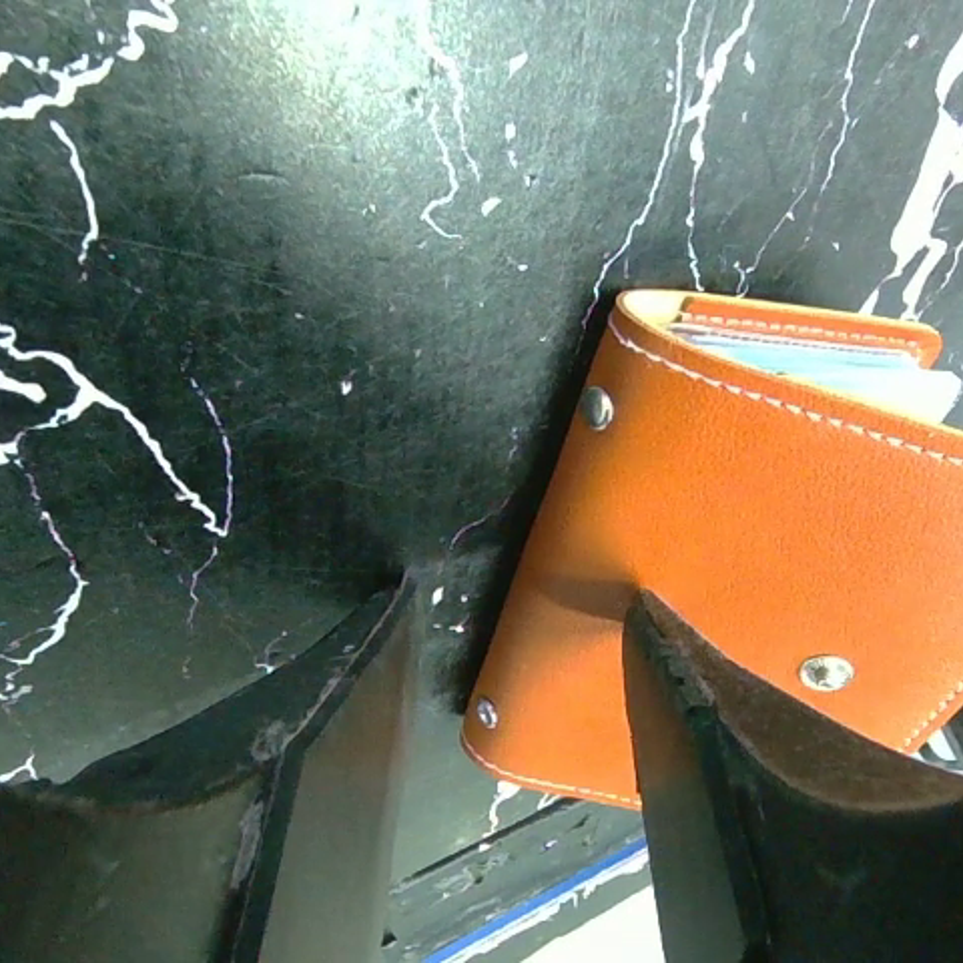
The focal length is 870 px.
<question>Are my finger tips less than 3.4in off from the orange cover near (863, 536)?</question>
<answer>yes</answer>
